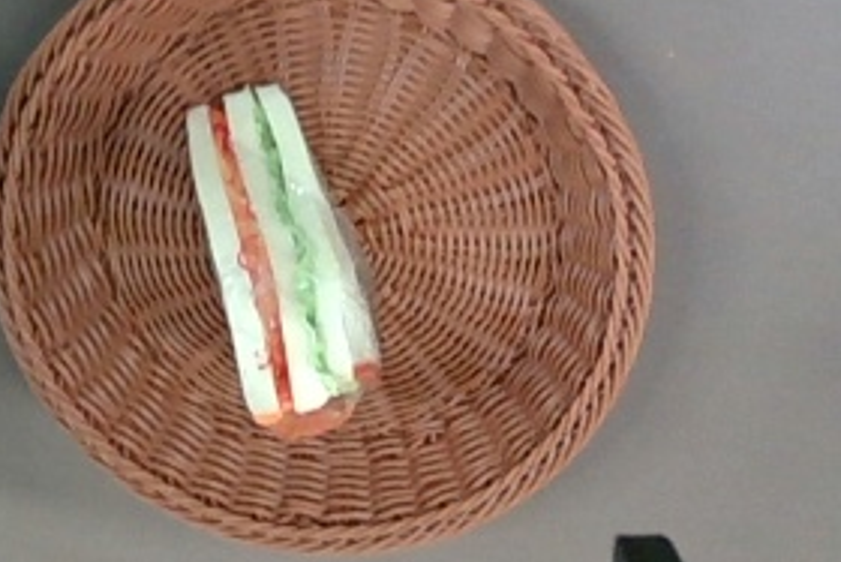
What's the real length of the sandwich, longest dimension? 14.9 cm
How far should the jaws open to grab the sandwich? 5.6 cm
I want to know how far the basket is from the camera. 52.5 cm
